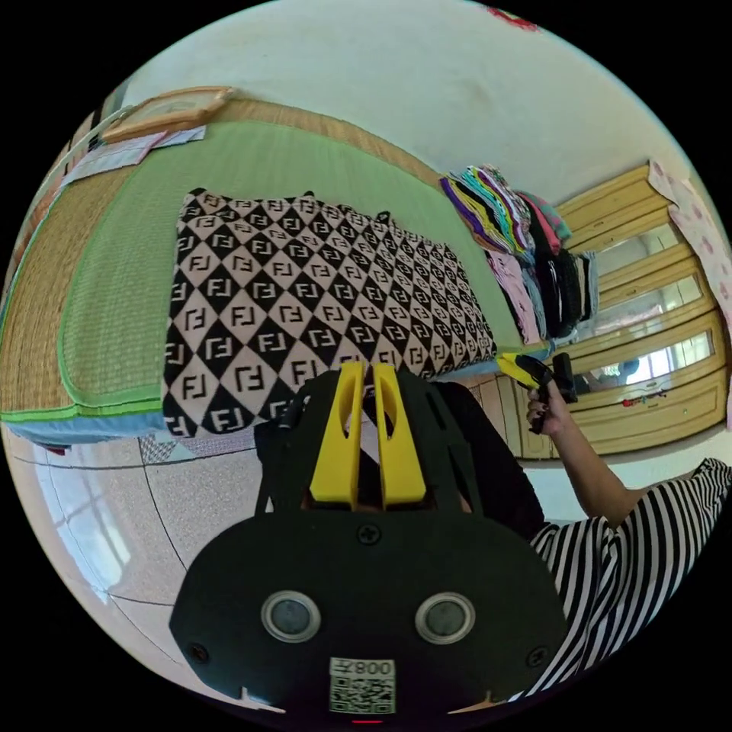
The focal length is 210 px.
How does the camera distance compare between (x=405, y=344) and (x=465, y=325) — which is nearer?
(x=405, y=344)

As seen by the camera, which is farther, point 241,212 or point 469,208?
point 469,208

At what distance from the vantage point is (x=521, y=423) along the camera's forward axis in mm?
1723

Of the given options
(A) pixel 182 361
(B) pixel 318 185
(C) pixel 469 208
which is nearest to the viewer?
(A) pixel 182 361

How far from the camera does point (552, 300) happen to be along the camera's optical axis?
3.373 feet

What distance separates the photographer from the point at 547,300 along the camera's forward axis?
1048 millimetres

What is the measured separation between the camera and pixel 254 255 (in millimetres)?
252

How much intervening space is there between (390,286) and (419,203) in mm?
549

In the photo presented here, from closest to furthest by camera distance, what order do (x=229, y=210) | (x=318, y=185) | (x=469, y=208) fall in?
(x=229, y=210)
(x=318, y=185)
(x=469, y=208)

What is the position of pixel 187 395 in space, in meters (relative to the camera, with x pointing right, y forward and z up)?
(-0.190, 0.176, -0.023)

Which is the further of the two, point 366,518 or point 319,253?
point 319,253

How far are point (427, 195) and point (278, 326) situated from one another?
88.6 cm

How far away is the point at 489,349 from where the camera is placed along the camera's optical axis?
48.8 cm

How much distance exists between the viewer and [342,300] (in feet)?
1.00

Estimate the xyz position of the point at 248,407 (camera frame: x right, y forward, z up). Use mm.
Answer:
(-126, 204, -36)

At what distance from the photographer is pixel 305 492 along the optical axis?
0.203 ft

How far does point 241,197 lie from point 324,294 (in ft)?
0.93

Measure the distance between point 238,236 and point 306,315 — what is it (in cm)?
16.7

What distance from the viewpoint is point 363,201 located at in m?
0.46

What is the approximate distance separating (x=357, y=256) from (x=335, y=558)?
16.28 inches

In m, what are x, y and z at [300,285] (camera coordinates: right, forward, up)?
(-0.096, 0.279, 0.124)

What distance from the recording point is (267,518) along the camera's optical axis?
49 mm

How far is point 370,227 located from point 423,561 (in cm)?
51.7
